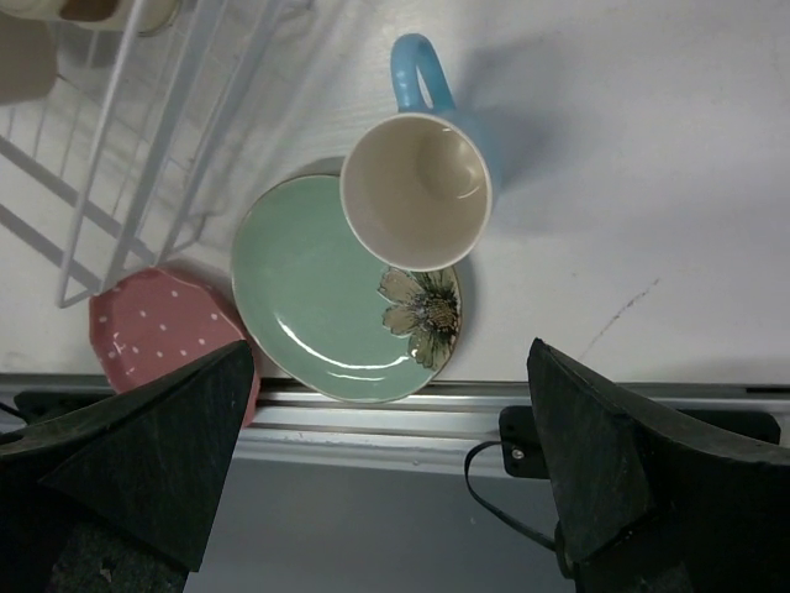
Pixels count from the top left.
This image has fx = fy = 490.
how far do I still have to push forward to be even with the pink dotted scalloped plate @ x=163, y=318 Roughly 20 cm
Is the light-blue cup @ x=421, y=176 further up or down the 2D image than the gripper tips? Up
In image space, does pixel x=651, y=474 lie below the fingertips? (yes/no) Yes
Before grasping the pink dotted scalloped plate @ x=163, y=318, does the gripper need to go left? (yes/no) Yes
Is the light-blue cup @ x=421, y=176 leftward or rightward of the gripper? Right
